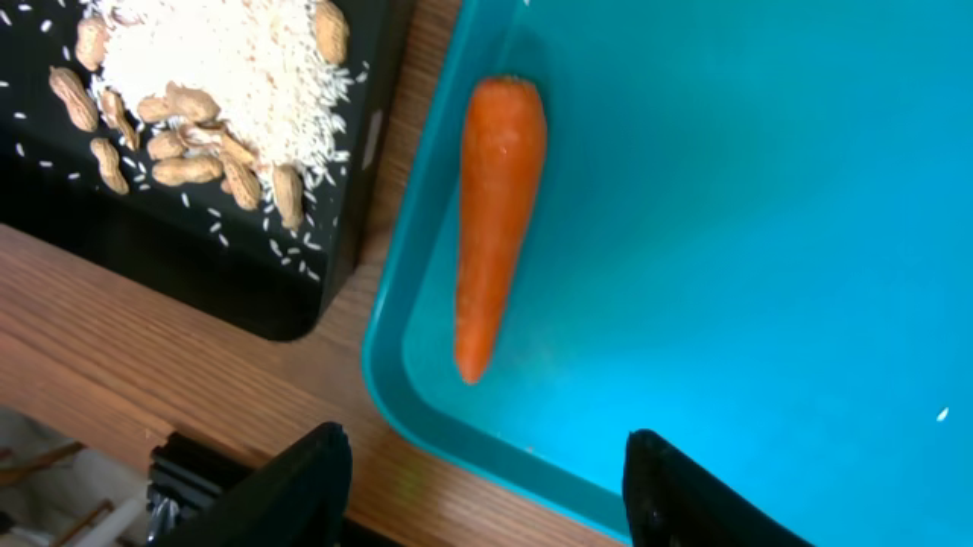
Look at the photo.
Give the carrot's location relative to the fingertip point as (x, y, z) in mm; axes follow the camera with x right, y down, z forward. (7, -82, 72)
